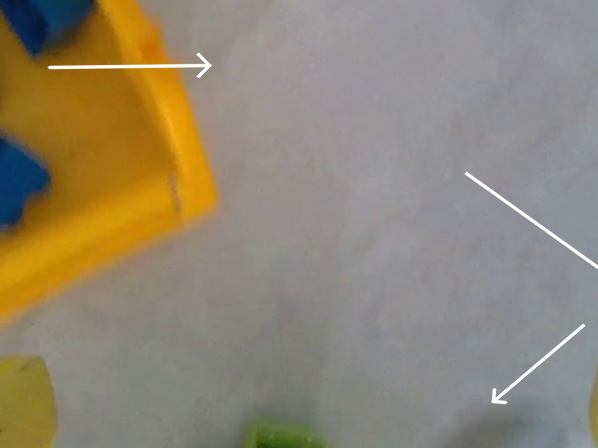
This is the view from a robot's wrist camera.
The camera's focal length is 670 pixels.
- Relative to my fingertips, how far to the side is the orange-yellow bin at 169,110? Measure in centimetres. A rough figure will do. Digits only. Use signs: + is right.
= -5
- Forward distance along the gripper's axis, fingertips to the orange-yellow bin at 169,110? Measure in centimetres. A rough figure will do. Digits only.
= 13
